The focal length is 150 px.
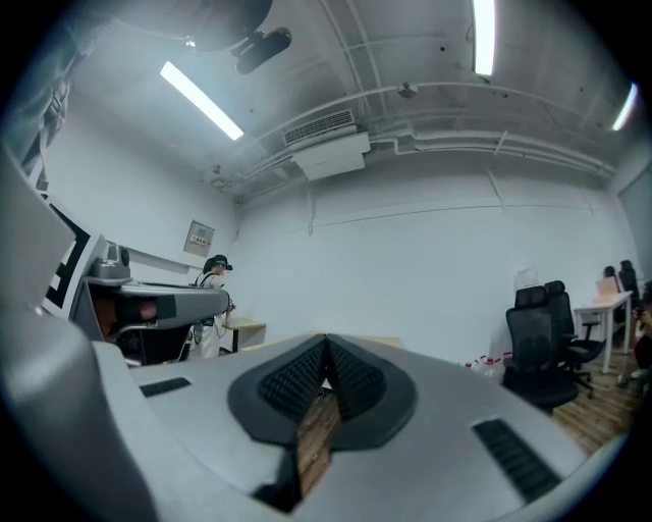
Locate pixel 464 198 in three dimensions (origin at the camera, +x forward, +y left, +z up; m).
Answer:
(1.370, -1.574, 0.716)

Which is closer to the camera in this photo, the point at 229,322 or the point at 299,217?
the point at 229,322

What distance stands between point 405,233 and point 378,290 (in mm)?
670

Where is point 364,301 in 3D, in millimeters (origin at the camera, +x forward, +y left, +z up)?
(1519, -366, -422)

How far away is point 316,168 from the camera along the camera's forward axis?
179.4 centimetres

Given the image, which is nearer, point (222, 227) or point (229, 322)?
point (229, 322)

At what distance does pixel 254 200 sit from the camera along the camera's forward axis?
8.488 feet

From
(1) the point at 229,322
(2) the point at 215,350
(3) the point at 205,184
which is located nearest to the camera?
(2) the point at 215,350

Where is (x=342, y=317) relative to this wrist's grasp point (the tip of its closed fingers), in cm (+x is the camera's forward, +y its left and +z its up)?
(144.4, -15.9, -55.2)

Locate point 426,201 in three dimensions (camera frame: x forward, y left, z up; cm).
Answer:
(153.7, -113.0, 67.7)

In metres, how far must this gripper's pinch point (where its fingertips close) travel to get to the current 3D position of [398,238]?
1.661

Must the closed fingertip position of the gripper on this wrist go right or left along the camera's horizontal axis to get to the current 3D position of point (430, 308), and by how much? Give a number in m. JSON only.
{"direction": "right", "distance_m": 0.977}

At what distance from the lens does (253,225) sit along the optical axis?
2.442m

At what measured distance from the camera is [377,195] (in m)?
1.781

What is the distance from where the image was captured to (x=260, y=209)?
248.9 cm

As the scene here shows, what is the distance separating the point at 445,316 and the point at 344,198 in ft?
5.828

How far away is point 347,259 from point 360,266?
0.529 ft

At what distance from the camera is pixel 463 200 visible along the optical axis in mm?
1370

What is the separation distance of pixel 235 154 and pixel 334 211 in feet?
5.104

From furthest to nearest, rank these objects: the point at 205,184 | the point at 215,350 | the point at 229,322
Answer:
1. the point at 205,184
2. the point at 229,322
3. the point at 215,350

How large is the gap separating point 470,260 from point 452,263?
0.656ft

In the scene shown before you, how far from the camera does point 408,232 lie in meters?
1.531

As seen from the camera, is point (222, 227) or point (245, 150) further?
point (222, 227)

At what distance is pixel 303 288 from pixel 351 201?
1.247m

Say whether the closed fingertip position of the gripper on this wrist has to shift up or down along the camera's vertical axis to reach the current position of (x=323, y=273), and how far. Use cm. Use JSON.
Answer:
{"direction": "down", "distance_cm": 10.6}

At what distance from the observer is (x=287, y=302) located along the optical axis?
1.824 metres

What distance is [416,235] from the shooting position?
1.494m
